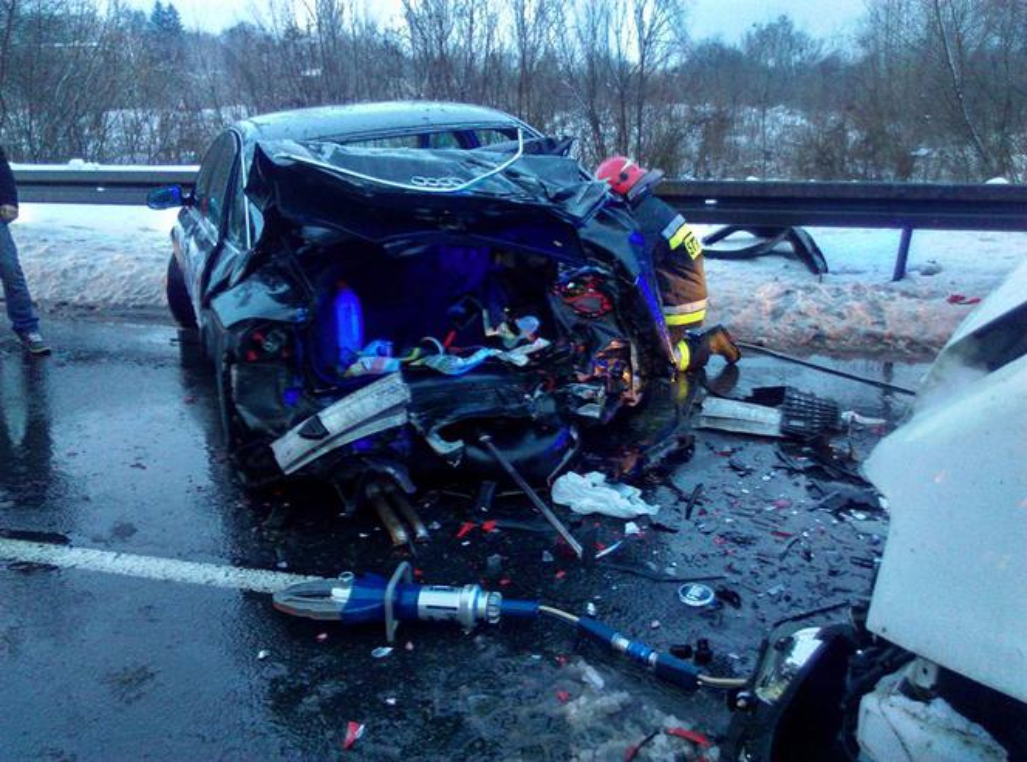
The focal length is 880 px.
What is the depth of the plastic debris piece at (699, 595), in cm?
349.4
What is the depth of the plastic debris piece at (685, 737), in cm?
271.3
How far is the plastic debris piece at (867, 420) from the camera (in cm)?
520.9
